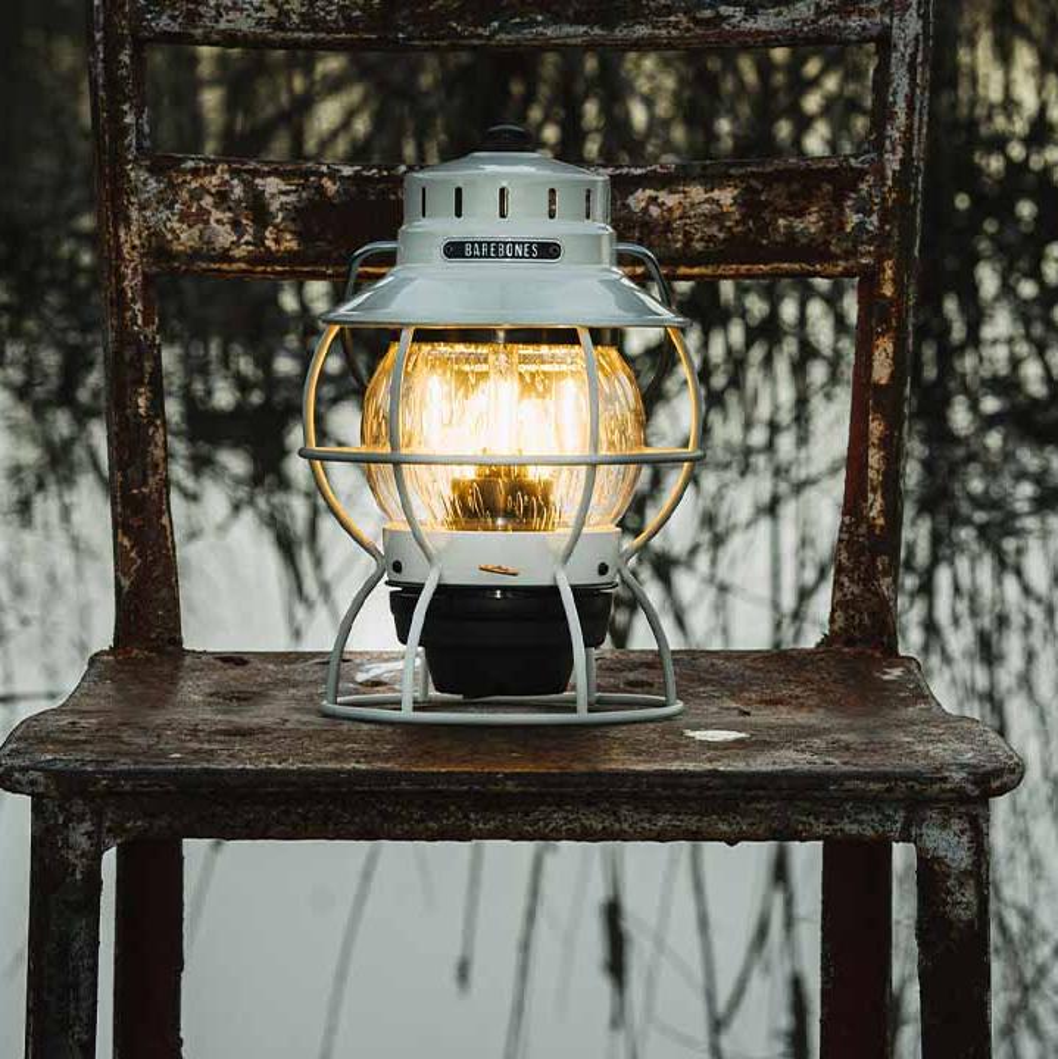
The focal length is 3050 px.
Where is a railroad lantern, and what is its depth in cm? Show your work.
Location: (503, 443)
Edges: (499, 721), (508, 125)
Size in the image = sqrt((508 - 499)^2 + (721 - 125)^2) = 596 px
Physical size: about 23.4 cm
Distance = focal length * physical size / size in the image = 3050 * 23.4 / 596 = 119.7 cm
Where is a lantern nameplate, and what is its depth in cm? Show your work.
Location: (502, 250)
Edges: (442, 249), (561, 250)
Size in the image = sqrt((561 - 442)^2 + (250 - 249)^2) = 119 px
Physical size: about 4.6 cm
Distance = focal length * physical size / size in the image = 3050 * 4.6 / 119 = 117.9 cm
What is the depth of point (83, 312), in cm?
171.1
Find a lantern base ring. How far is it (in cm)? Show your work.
Location: (505, 709)
Edges: (322, 709), (682, 709)
Size in the image = 682 - 322 = 360 px
Physical size: about 14.2 cm
Distance = focal length * physical size / size in the image = 3050 * 14.2 / 360 = 120.3 cm
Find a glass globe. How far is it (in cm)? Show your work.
Location: (505, 427)
Edges: (361, 430), (643, 436)
Size in the image = sqrt((643 - 361)^2 + (436 - 430)^2) = 282 px
Physical size: about 11.2 cm
Distance = focal length * physical size / size in the image = 3050 * 11.2 / 282 = 121.1 cm
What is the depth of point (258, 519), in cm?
170.6
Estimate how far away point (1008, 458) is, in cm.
171.2
